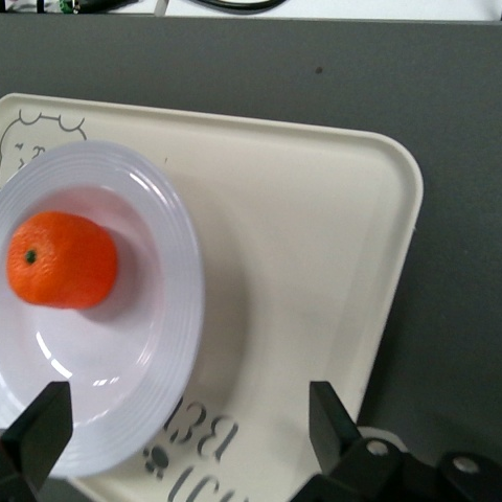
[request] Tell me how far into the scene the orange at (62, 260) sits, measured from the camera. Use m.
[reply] 0.254 metres.
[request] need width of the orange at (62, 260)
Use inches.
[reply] 2.9 inches.
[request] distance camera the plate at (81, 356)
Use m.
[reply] 0.304 metres.
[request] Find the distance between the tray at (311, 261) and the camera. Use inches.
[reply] 9.3 inches.
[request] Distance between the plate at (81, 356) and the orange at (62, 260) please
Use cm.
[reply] 8.8 centimetres.
